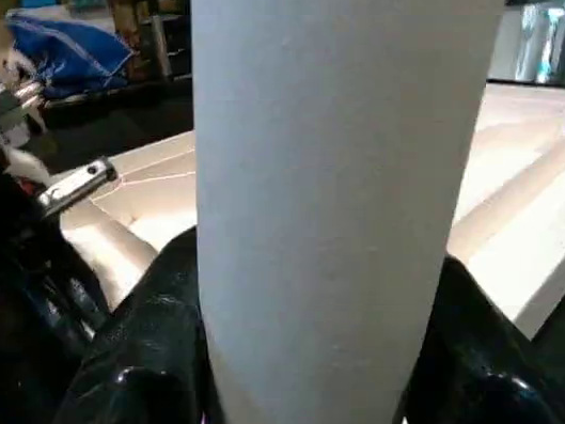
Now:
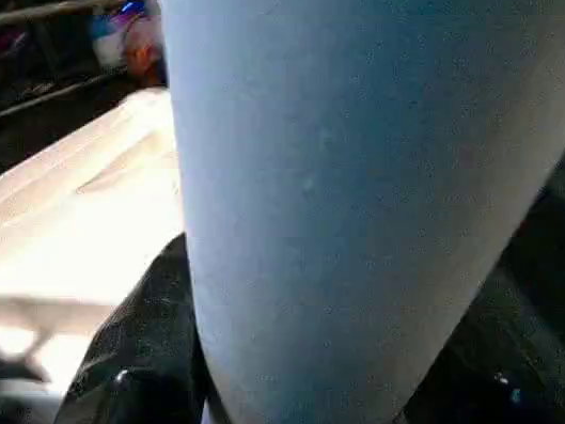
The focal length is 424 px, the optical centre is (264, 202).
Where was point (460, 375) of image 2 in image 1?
on the gripper
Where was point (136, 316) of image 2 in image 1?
on the gripper
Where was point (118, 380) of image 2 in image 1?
on the gripper
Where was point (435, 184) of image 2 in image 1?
moved
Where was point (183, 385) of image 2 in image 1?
on the gripper
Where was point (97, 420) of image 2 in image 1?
on the gripper
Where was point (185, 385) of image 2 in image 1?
on the gripper
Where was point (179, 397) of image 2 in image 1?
on the gripper
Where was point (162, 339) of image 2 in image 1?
on the gripper
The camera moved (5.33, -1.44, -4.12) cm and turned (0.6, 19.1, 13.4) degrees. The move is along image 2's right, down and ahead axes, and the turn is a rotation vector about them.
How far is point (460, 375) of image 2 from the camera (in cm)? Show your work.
Match in image 1: it moves with the camera, so can't triangulate
Depth by eye ≈ 6.7 cm
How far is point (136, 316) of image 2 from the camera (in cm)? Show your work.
Match in image 1: it moves with the camera, so can't triangulate
Depth by eye ≈ 7.1 cm
